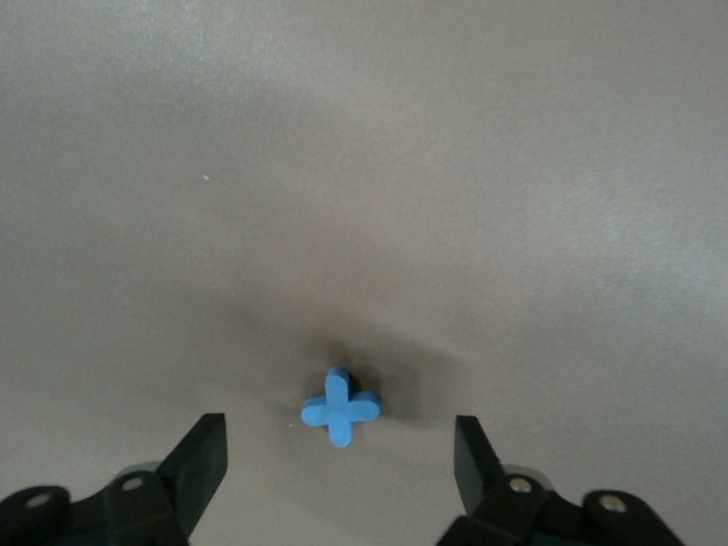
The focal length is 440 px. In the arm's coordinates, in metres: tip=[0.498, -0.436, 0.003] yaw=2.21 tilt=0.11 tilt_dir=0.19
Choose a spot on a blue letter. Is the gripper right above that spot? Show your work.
Blue letter: pixel (340, 408)
Where the gripper would land: (340, 444)
Error right in the picture ≈ 0.001 m
Error up in the picture ≈ 0.014 m
Picture right, in the arm's axes = (cos(yaw), sin(yaw)) = (cos(2.21), sin(2.21)) = (-0.597, 0.803)
Picture up, in the arm's axes = (-sin(yaw), cos(yaw)) = (-0.803, -0.597)
Move = error right × picture right + error up × picture up = 0.001 × (-0.597, 0.803) + 0.014 × (-0.803, -0.597) = (-0.012, -0.008) m
Target = tip + move = (0.498, -0.436) + (-0.012, -0.008) = (0.486, -0.444) m
Length of the move = √((-0.012)² + (-0.008)²) = 0.014 m
Lined up (within 0.02 m)? 0.014 < 0.02, so yes
